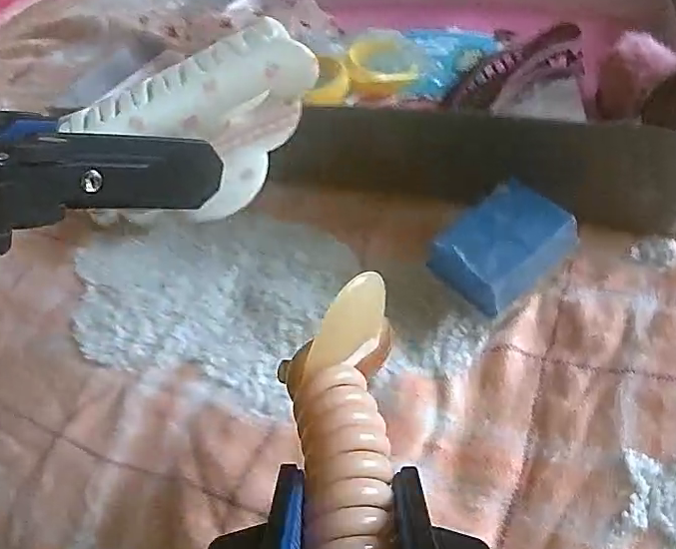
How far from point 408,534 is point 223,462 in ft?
0.32

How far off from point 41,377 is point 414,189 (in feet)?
0.53

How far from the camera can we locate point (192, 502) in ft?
0.55

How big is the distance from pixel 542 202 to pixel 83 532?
7.25 inches

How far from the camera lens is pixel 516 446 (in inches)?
6.31

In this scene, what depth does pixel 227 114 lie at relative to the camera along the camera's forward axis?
0.16m

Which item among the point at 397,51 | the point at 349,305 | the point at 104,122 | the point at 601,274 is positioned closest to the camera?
the point at 349,305

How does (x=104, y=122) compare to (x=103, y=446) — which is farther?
(x=103, y=446)

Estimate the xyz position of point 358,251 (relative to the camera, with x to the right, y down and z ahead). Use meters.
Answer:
(0.008, -0.009, 0.229)

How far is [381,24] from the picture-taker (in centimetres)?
37.2

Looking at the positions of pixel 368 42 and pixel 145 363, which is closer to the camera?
pixel 145 363

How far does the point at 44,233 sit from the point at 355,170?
0.16 meters

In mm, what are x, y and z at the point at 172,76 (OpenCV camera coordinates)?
(-44, -53, 154)

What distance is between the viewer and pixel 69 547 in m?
0.17

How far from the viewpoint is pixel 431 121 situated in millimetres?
205

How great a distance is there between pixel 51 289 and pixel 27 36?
45.7 centimetres

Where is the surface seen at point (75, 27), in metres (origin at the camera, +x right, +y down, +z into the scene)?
(-0.244, -0.236, 0.506)

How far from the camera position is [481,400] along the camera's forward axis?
0.17 metres

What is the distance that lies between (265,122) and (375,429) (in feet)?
0.29

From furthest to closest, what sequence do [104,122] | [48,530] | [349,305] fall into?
[48,530] > [104,122] > [349,305]

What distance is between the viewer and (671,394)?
0.16m

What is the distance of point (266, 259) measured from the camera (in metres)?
0.24
